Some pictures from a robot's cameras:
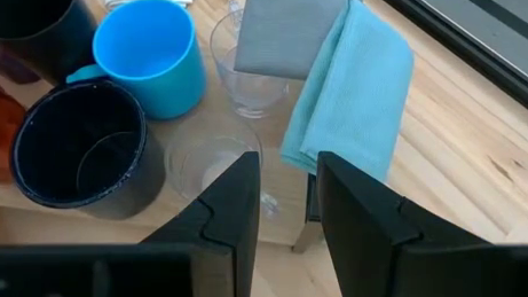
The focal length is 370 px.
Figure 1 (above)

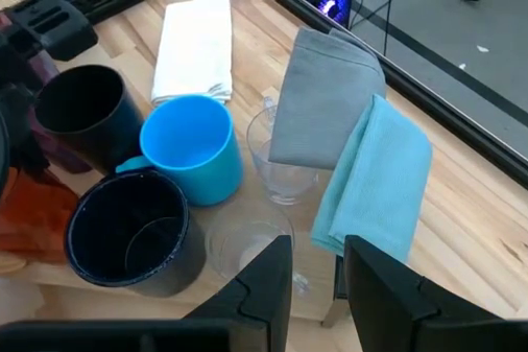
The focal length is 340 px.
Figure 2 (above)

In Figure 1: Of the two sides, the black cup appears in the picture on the left.
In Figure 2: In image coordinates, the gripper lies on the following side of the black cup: right.
